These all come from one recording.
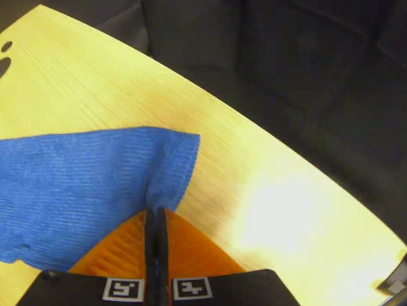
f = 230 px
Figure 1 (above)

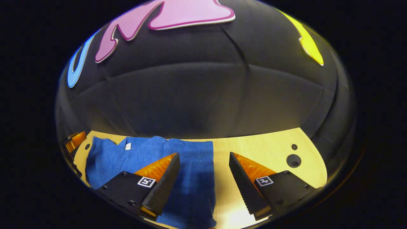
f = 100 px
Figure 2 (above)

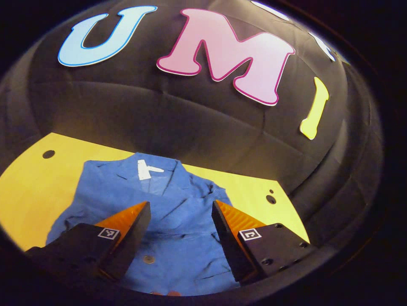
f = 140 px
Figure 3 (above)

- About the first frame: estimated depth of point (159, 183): 15 cm.
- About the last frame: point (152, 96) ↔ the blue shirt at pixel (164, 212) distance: 36 cm.
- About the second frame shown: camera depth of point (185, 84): 18 cm.
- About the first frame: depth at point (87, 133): 16 cm.
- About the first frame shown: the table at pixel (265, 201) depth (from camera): 15 cm.
